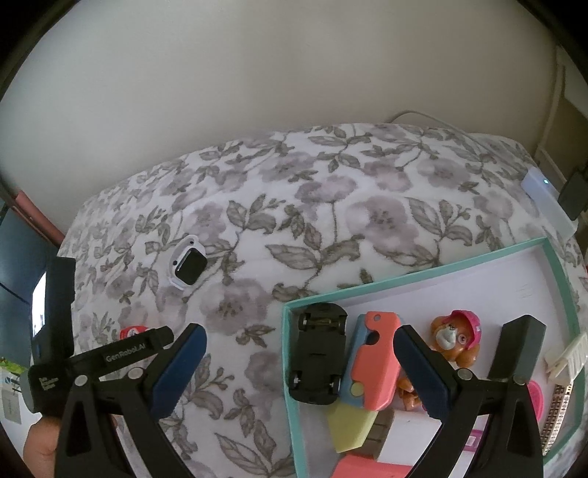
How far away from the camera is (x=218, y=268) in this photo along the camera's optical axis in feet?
0.766

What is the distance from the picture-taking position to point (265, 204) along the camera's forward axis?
0.863 ft

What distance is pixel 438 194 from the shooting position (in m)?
0.216

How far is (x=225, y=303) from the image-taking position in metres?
0.211

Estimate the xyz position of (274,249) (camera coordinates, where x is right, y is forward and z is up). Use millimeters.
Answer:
(-24, 227, 9)

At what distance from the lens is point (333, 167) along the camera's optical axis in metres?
0.269

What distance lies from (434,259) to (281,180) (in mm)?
203

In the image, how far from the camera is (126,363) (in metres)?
0.119

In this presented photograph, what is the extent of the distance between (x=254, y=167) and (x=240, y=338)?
0.234 meters

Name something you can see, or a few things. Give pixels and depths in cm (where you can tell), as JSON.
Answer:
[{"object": "bottle", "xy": [133, 332]}, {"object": "black toy car", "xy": [318, 359], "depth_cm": 14.4}, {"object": "pink helmet", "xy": [474, 329], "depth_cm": 11.3}, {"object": "teal-rimmed box", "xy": [417, 279], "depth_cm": 15.8}]

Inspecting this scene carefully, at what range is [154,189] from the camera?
14.37 inches

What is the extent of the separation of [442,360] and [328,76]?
0.392m

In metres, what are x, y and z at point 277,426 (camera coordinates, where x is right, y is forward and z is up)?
(-0.017, 0.147, -0.136)

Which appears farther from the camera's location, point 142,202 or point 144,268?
point 142,202

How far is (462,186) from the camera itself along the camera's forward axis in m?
0.214

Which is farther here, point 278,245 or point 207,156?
point 207,156

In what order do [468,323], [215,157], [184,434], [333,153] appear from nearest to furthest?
[468,323] → [184,434] → [333,153] → [215,157]

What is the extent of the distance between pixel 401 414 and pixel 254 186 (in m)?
0.291
